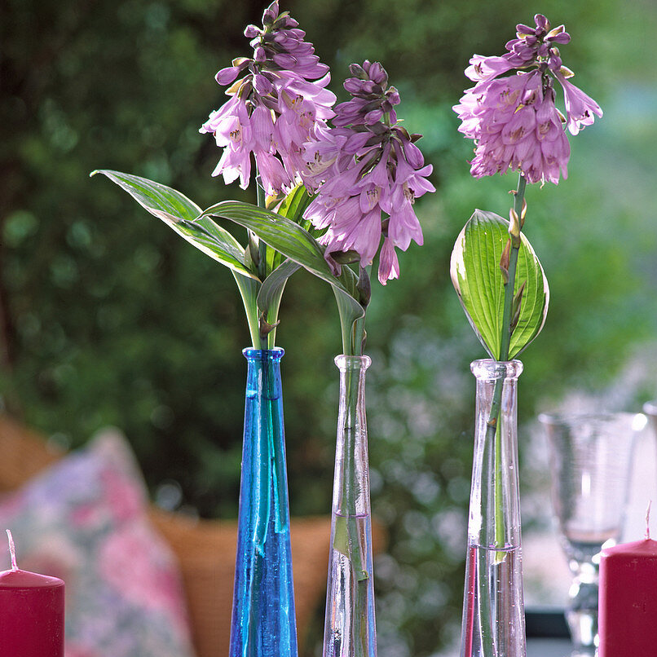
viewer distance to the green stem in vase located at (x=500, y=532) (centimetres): 103
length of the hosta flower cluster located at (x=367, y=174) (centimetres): 12
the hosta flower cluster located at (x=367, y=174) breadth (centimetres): 7
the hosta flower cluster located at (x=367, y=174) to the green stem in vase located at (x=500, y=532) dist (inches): 9
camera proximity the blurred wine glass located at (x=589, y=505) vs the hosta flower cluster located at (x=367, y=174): hosta flower cluster
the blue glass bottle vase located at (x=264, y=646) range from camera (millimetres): 1081
